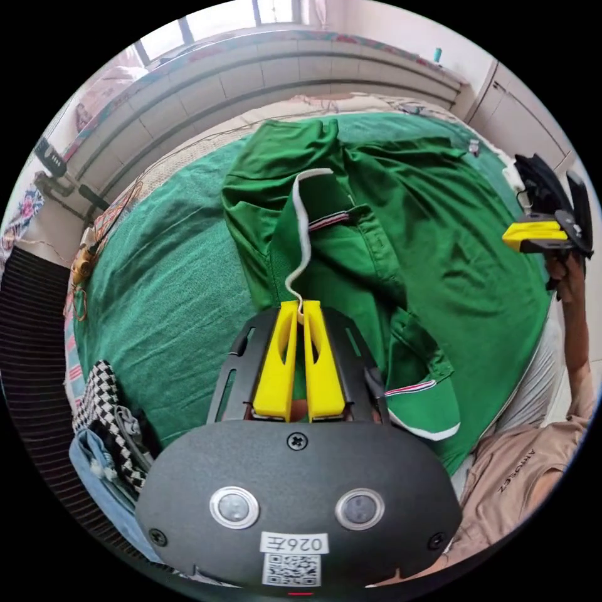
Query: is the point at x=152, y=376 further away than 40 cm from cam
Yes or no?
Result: no
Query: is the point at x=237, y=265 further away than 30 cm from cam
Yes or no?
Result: no
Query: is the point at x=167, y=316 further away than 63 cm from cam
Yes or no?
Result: no
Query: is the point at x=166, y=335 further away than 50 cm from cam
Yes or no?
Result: no
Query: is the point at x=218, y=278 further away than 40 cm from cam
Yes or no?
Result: no
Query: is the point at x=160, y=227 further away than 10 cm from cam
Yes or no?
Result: yes
